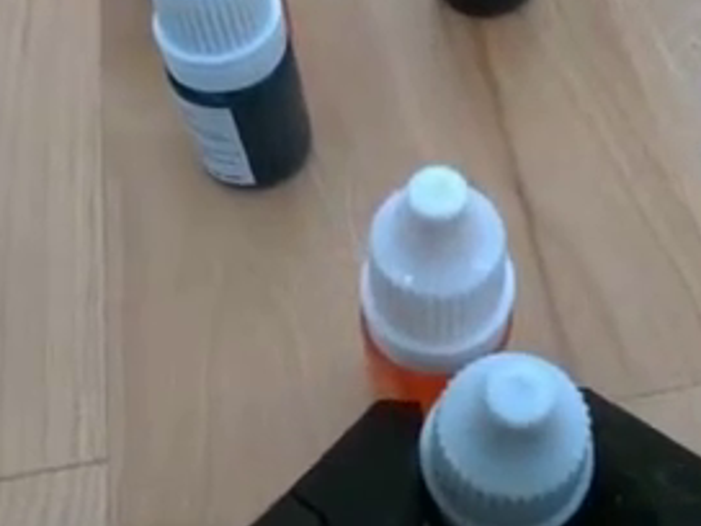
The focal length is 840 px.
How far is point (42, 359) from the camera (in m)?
0.12
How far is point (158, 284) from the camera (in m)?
0.13
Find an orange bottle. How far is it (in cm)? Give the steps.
Position in the image: (436, 282)
Edges: (362, 287), (514, 287)
Size in the image = 514 - 362 = 152 px
Physical size: about 1.6 cm
Depth = focal length * physical size / size in the image = 840 * 1.6 / 152 = 8.8 cm
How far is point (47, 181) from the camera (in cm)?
14.0
